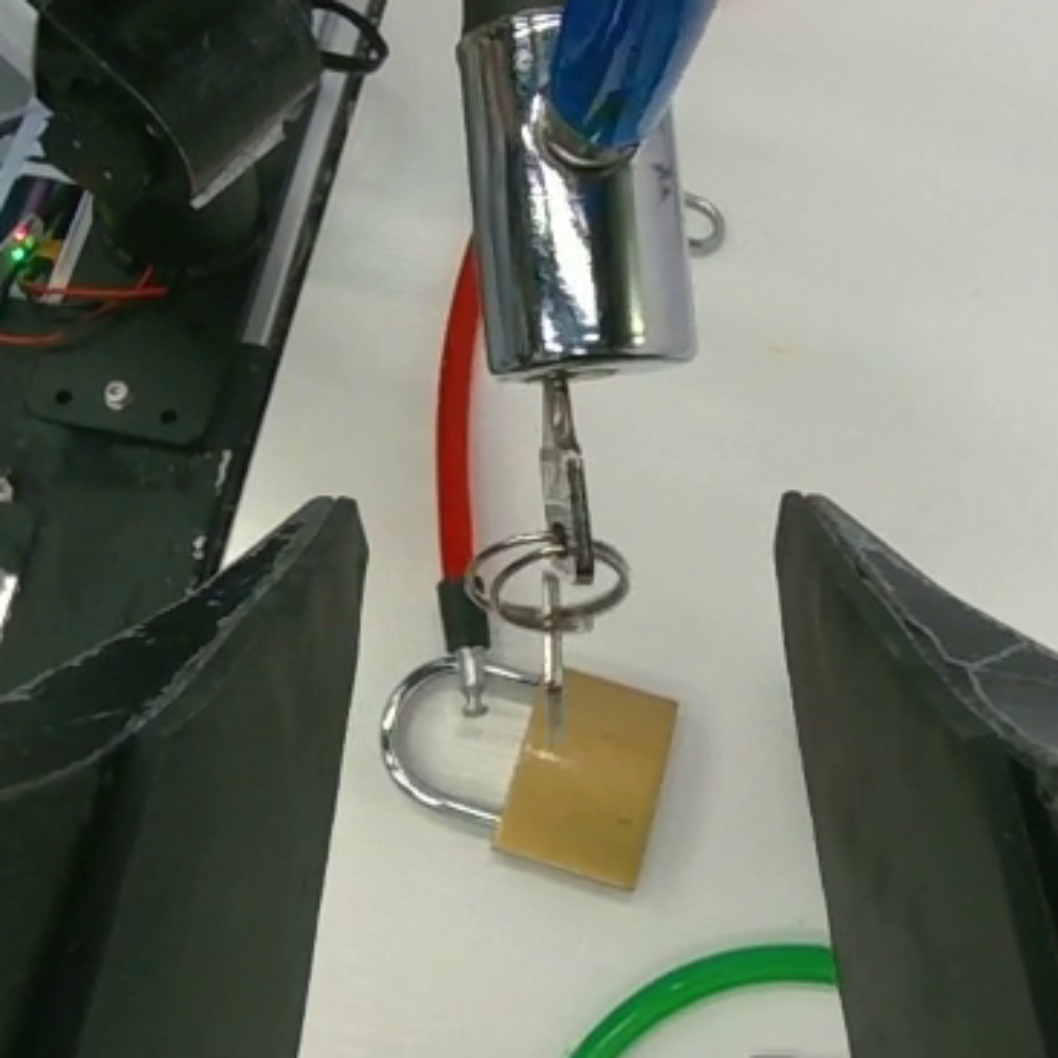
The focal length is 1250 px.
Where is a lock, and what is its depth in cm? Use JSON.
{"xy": [586, 779], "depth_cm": 42.7}
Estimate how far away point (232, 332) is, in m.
0.495
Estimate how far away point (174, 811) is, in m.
0.079
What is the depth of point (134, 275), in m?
0.495
